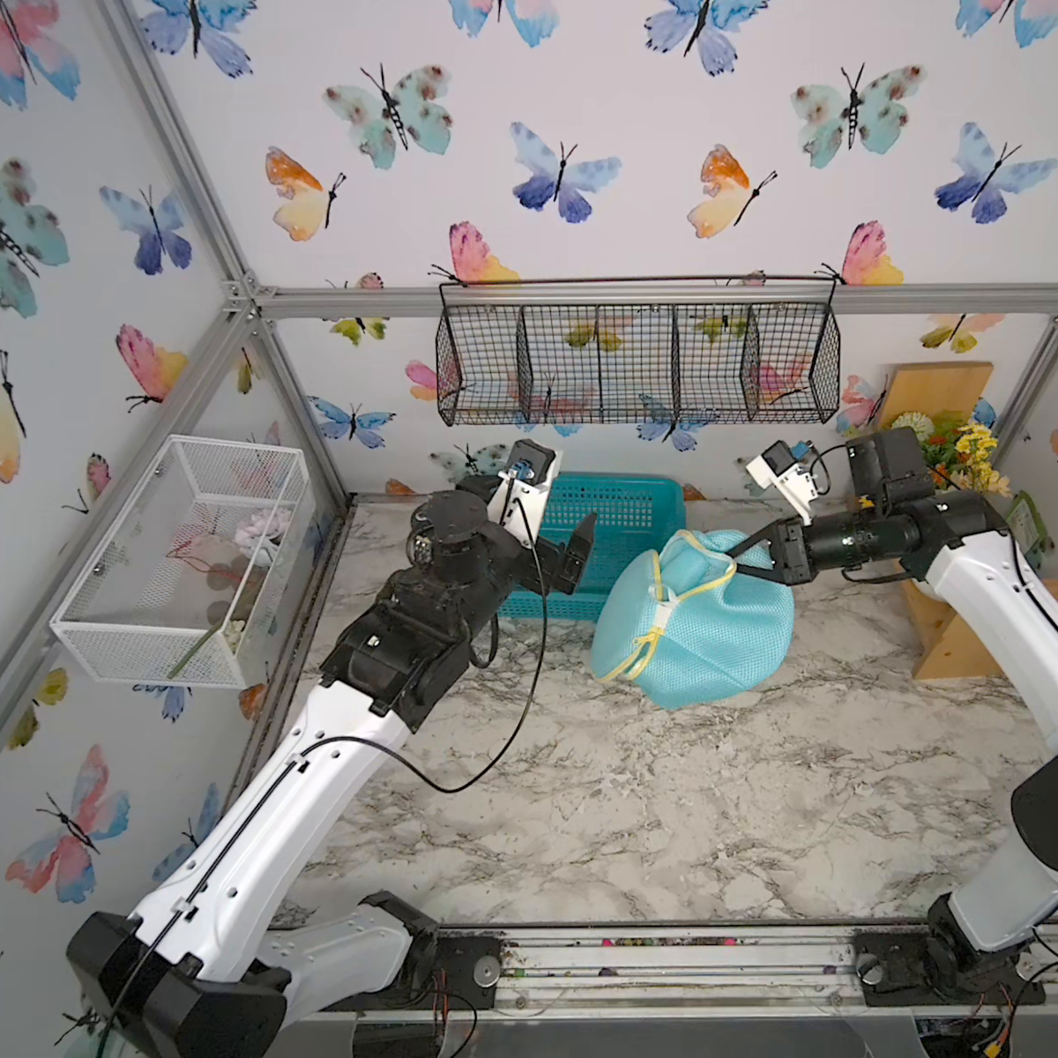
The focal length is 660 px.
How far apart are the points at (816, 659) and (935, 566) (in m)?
0.474
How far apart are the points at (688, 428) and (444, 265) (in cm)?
46.0
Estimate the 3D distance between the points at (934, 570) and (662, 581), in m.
0.285
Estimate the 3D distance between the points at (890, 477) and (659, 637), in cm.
28.6
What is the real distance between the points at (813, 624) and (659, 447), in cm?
40.0
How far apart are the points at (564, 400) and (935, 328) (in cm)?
59.5
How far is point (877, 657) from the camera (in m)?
1.021
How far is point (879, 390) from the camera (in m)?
1.084
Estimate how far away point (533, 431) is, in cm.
115.8
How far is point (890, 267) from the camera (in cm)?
94.3
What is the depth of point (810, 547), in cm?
68.5
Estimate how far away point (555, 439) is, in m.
1.167
